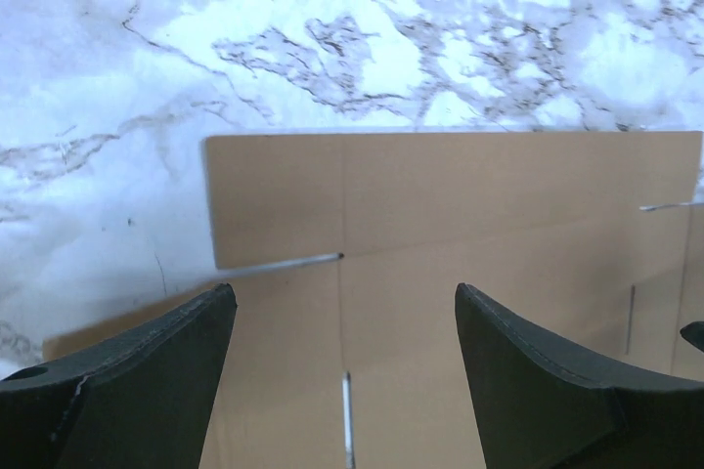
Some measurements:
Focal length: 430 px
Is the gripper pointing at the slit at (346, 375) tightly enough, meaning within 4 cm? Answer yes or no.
no

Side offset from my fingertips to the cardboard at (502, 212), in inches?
4 to the right

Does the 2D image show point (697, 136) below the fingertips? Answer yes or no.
no

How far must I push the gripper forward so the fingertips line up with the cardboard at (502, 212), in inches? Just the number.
4

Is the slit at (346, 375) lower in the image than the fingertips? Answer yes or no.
yes

